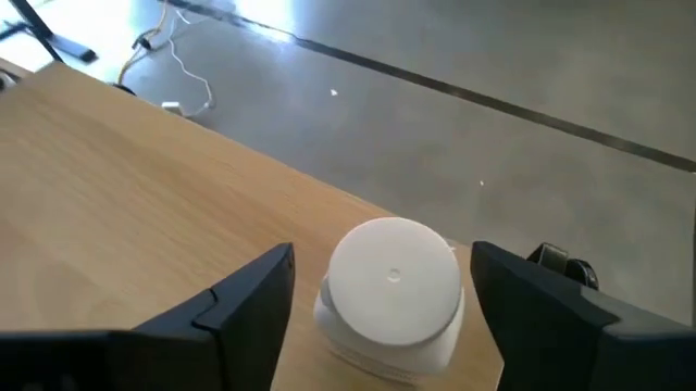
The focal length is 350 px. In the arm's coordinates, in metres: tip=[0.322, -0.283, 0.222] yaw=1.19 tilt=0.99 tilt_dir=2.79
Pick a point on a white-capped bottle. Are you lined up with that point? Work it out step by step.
White-capped bottle: at (393, 285)
Where the gripper would land, going straight down: (389, 254)
Gap right in the picture ≈ 0.000 m
Gap up in the picture ≈ -0.012 m
Picture right, in the arm's axes = (cos(yaw), sin(yaw)) = (cos(1.19), sin(1.19)) = (0.372, 0.928)
Picture up, in the arm's axes = (-sin(yaw), cos(yaw)) = (-0.928, 0.372)
Move = gap right · picture right + gap up · picture up = 0.000 · (0.372, 0.928) + (-0.012) · (-0.928, 0.372) = (0.011, -0.004) m
Goal = tip + move = (0.322, -0.283) + (0.011, -0.004) = (0.333, -0.287) m
Length of the move = √(0.011² + (-0.004)²) = 0.012 m
Lined up (within 0.02 m)? 0.012 < 0.02, so yes
